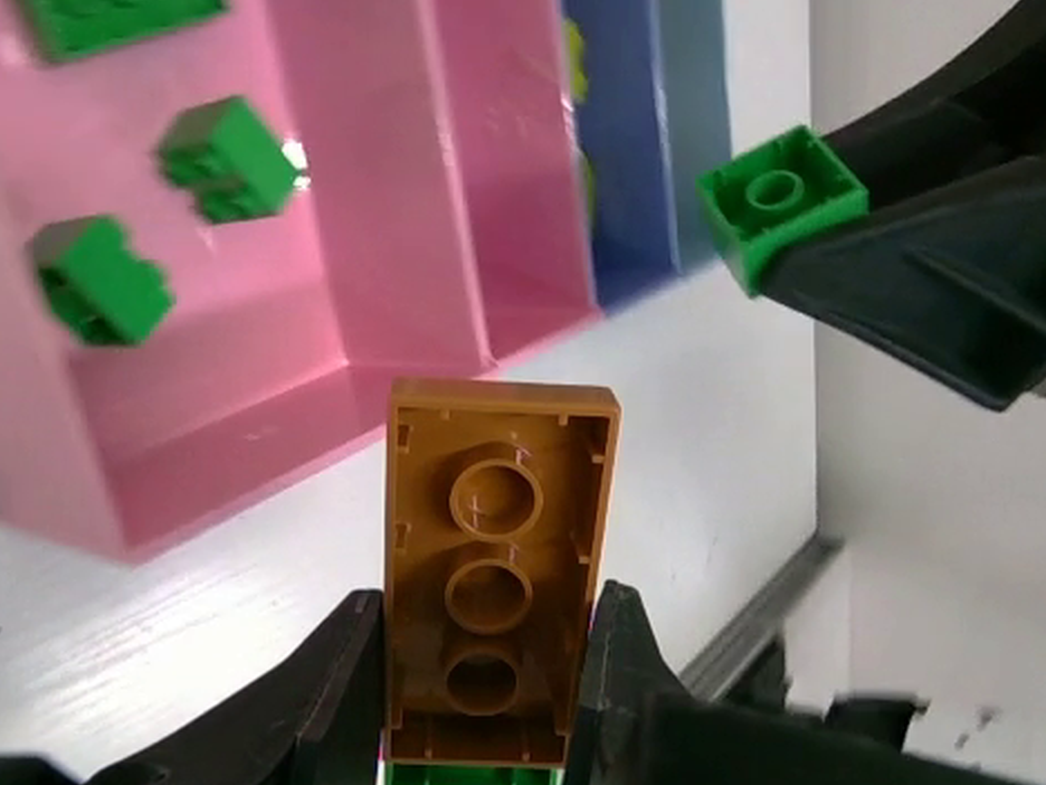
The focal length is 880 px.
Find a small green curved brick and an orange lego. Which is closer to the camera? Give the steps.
Small green curved brick: at (217, 153), depth ≈ 25.9 cm
Orange lego: at (499, 466), depth ≈ 12.1 cm
Compare the depths: 12.1 < 25.9
Closer to the camera: orange lego
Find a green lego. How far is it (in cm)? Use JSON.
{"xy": [787, 191], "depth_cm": 22.3}
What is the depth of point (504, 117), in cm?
34.4
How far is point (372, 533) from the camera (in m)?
0.374
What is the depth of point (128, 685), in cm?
29.3
